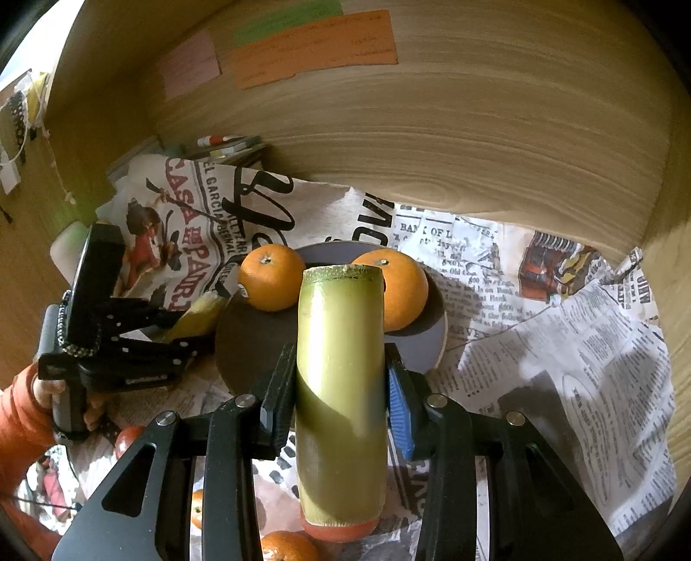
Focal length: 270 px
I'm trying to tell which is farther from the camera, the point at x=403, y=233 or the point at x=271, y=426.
The more distant is the point at x=403, y=233.
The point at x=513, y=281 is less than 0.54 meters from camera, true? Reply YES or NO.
YES.
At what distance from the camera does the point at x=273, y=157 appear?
About 0.333 meters from the camera.
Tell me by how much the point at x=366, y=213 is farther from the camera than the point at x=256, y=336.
I'd say 0.069 meters.
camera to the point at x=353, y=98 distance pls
Close to 0.235 meters.
